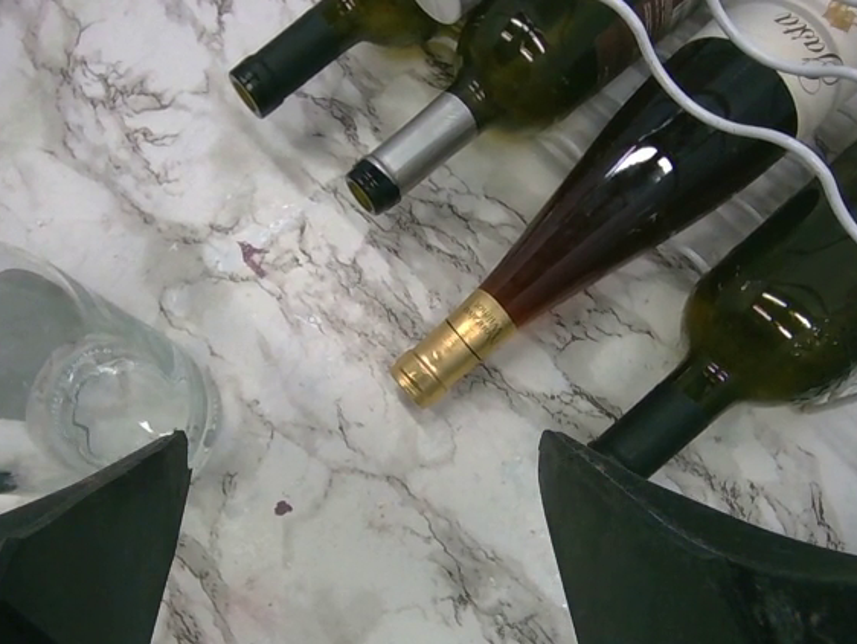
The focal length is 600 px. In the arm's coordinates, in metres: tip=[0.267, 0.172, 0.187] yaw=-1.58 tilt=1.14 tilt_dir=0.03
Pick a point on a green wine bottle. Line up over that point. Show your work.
Green wine bottle: at (537, 57)
Going straight down, the gripper lands at: (402, 496)
Gap right in the image: about 0.075 m
Gap up in the image: about 0.206 m
Image right, in the arm's axes = (cos(yaw), sin(yaw)) = (cos(-1.58), sin(-1.58)) = (-0.009, -1.000)
Image up, in the arm's axes = (-sin(yaw), cos(yaw)) = (1.000, -0.009)
Move = gap right * image right + gap up * image up = 0.075 * (-0.009, -1.000) + 0.206 * (1.000, -0.009) = (0.205, -0.077) m
Goal = tip + move = (0.267, 0.172) + (0.205, -0.077) = (0.472, 0.095) m
Distance to move = sqrt(0.205^2 + (-0.077)^2) = 0.219 m
Lined up to begin with (within 0.02 m)? 0.219 >= 0.02, so no
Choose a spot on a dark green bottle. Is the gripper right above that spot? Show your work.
Dark green bottle: at (778, 316)
Going straight down, the gripper lands at: (402, 496)
Gap right in the image: about 0.165 m
Gap up in the image: about 0.067 m
Image right, in the arm's axes = (cos(yaw), sin(yaw)) = (cos(-1.58), sin(-1.58)) = (-0.009, -1.000)
Image up, in the arm's axes = (-sin(yaw), cos(yaw)) = (1.000, -0.009)
Move = gap right * image right + gap up * image up = 0.165 * (-0.009, -1.000) + 0.067 * (1.000, -0.009) = (0.066, -0.166) m
Goal = tip + move = (0.267, 0.172) + (0.066, -0.166) = (0.333, 0.006) m
Distance to move = sqrt(0.066^2 + (-0.166)^2) = 0.179 m
Lined up (within 0.02 m)? 0.179 >= 0.02, so no
